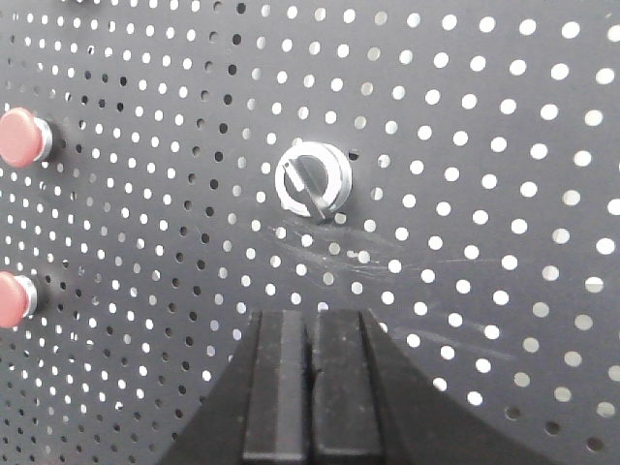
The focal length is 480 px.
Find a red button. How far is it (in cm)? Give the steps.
Location: (20, 133)
Endpoints: (21, 108), (21, 167)
Apparent size = 167 - 108 = 59 px
Real size ≈ 3.9 cm
Depth = focal length * real size / apparent size = 480 * 3.9 / 59 = 31.7 cm
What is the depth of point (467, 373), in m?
0.226
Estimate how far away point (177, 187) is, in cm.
29.3
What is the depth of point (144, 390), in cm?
31.6
